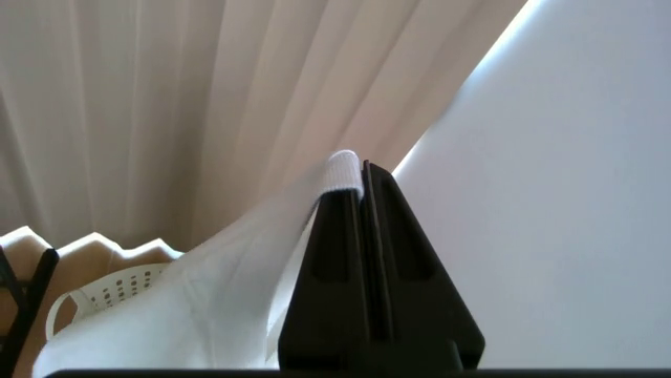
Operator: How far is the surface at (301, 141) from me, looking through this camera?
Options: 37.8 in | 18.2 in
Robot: 37.8 in
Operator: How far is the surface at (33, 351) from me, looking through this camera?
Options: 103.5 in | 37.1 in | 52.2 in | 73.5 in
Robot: 37.1 in
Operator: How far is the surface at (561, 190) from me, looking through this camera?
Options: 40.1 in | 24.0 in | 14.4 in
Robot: 24.0 in
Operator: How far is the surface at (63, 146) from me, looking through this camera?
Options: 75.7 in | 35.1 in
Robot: 35.1 in
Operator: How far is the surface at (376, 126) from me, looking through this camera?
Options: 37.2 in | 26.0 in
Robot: 37.2 in
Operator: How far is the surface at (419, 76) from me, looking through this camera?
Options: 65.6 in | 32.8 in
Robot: 32.8 in
